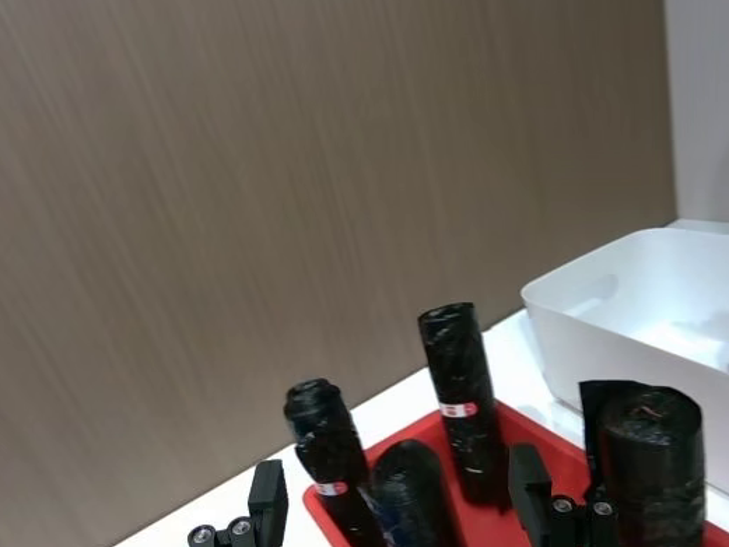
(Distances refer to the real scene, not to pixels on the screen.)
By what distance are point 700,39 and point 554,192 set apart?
283 millimetres

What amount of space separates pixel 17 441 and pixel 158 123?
300 mm

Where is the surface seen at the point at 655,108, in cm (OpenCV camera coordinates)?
(42.2, -23.9, 79.3)

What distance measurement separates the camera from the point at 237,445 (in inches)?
22.50

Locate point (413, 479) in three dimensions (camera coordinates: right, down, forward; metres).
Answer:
(0.023, 0.099, 0.261)

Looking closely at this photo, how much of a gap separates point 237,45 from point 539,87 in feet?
1.250

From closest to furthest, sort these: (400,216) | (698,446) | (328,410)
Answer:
(698,446)
(328,410)
(400,216)

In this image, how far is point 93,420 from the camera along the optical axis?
49.8cm

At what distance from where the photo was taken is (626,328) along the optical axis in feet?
1.932

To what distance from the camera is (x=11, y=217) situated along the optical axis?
0.446m

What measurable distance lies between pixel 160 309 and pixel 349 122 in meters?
0.265

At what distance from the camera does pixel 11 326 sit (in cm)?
45.7

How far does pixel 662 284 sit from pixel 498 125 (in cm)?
26.3

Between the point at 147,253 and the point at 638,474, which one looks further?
the point at 147,253

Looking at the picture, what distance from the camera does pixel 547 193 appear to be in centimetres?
72.9

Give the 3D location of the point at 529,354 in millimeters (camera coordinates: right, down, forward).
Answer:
(192, 94, 634)

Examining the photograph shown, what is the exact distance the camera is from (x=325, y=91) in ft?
1.829

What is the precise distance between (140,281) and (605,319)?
466mm

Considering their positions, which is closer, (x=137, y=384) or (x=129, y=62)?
(x=129, y=62)

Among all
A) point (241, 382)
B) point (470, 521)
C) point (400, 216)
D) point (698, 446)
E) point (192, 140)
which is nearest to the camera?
point (698, 446)

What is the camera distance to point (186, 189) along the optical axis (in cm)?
50.8

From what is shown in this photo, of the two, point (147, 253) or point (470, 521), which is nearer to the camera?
point (470, 521)

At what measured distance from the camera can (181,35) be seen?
485 millimetres
